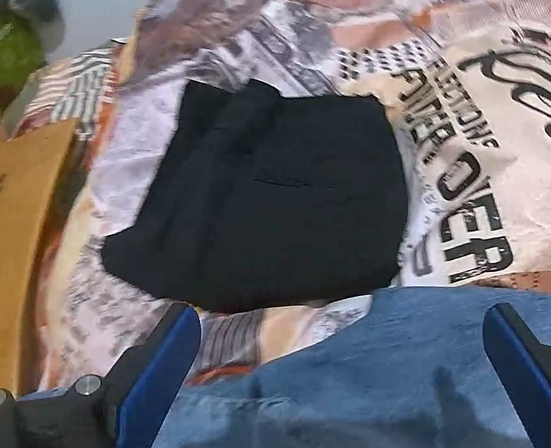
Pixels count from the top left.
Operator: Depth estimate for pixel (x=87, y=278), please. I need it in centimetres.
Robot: 30.5 centimetres.
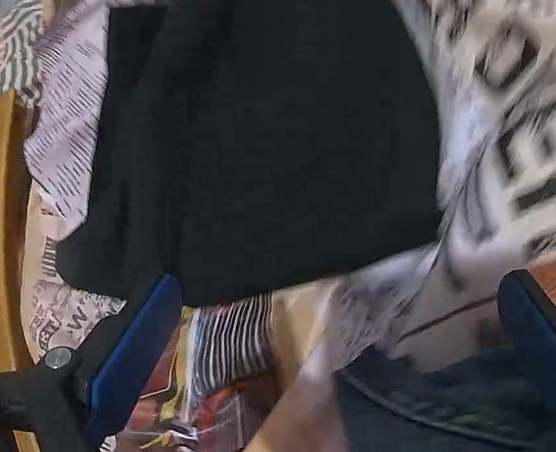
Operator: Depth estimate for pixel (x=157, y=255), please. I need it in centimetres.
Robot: 25.2 centimetres.
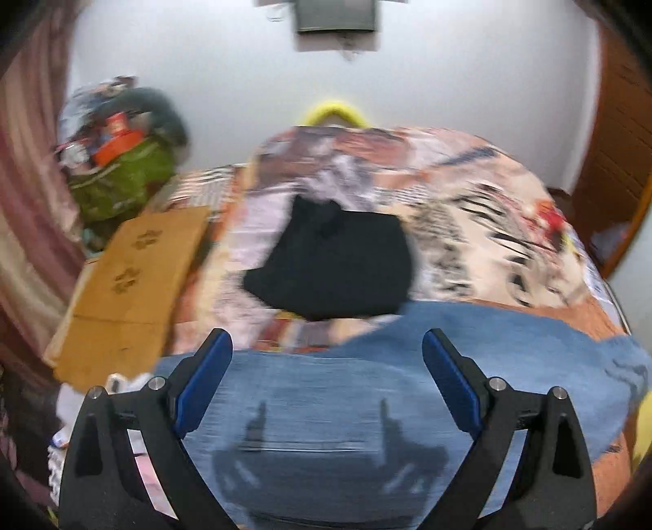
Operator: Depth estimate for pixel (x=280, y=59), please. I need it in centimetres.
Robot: 96.1 centimetres.
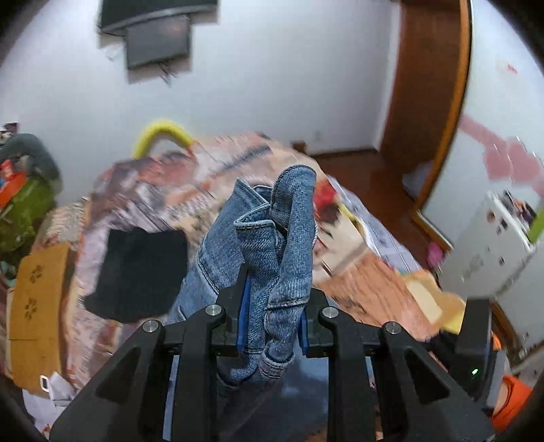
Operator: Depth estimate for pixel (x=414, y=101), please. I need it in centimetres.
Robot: 140.3 centimetres.
